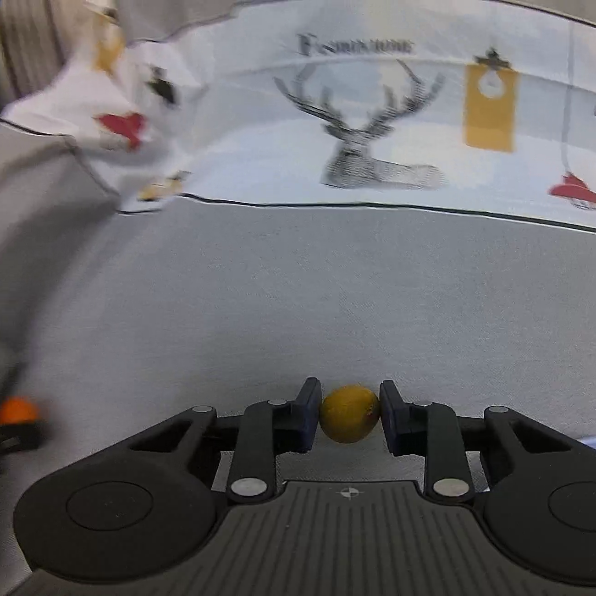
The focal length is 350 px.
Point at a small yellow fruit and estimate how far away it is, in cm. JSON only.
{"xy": [350, 411], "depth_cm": 12.8}
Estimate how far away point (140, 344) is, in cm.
22.2
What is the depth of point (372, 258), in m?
0.261
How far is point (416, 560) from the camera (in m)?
0.040
